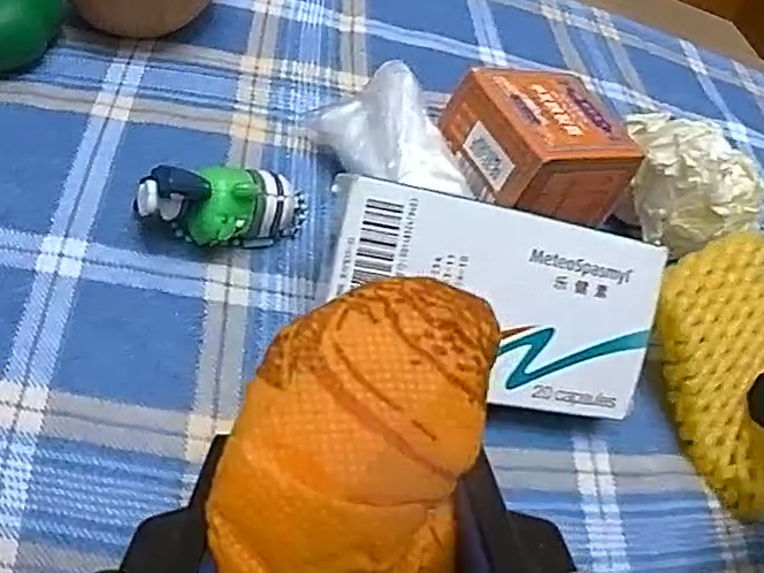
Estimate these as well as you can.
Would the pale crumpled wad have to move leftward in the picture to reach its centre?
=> yes
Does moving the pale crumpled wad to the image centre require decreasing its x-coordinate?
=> yes
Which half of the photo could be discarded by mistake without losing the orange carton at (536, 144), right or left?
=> left
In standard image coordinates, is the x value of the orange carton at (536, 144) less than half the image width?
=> no
